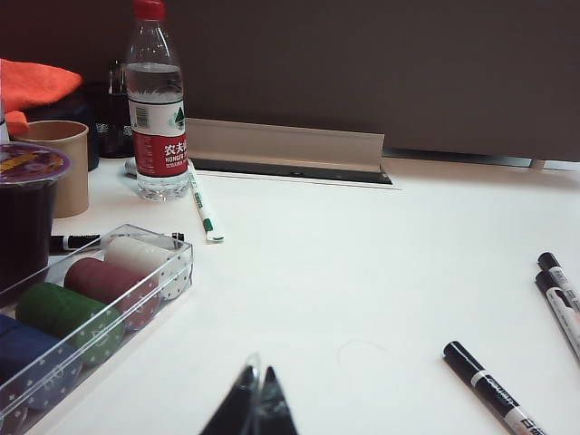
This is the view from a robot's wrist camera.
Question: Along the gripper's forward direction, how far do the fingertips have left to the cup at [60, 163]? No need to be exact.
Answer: 235 mm

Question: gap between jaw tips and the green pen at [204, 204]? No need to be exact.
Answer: 447 mm

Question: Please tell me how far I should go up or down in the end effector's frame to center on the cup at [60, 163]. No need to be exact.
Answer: down: 39 mm

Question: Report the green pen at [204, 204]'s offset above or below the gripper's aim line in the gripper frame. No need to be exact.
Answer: down: 159 mm

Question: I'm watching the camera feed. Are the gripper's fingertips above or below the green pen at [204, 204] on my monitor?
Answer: below

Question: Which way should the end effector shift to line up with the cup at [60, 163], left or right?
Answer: left

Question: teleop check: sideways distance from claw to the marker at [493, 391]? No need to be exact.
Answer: right: 145 mm

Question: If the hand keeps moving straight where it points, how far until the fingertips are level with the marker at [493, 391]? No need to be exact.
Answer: 131 mm

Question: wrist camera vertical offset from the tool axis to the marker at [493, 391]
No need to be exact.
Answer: down: 166 mm

